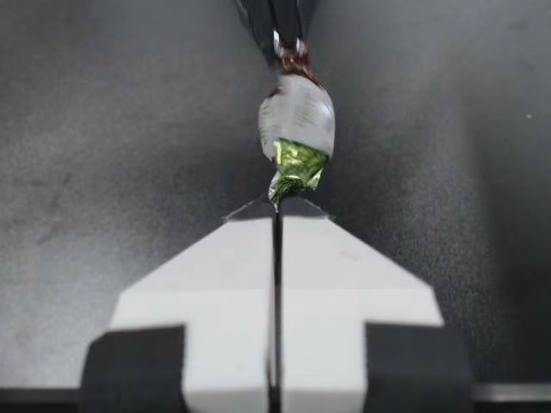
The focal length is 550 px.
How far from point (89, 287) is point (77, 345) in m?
0.042

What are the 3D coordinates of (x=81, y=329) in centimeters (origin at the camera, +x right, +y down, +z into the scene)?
(-13.4, 8.0, 38.2)

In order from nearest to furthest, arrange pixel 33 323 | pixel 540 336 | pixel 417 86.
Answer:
pixel 540 336
pixel 33 323
pixel 417 86

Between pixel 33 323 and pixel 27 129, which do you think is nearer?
pixel 33 323

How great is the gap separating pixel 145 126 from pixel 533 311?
12.65 inches

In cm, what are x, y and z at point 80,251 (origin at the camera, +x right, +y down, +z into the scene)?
(-14.4, 2.8, 40.9)

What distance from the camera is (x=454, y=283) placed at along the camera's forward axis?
366mm

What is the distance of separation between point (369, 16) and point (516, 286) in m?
0.261

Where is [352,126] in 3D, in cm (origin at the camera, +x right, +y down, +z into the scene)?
(6.2, -6.9, 43.0)

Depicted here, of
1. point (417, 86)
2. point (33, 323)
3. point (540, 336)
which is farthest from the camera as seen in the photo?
point (417, 86)

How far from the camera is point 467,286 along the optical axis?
36.4 centimetres

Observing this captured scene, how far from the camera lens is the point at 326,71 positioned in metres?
0.456

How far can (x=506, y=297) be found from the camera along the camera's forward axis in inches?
14.11

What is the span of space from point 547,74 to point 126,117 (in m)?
0.341

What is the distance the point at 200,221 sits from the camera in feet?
1.338

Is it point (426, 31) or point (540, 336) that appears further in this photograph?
point (426, 31)

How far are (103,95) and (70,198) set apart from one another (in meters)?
0.100

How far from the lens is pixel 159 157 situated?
0.438 m

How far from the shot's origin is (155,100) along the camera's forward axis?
1.522 ft

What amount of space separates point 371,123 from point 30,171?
278 mm

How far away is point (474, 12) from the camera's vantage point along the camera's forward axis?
18.40 inches

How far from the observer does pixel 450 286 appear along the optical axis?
1.199 feet

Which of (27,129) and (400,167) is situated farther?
(27,129)
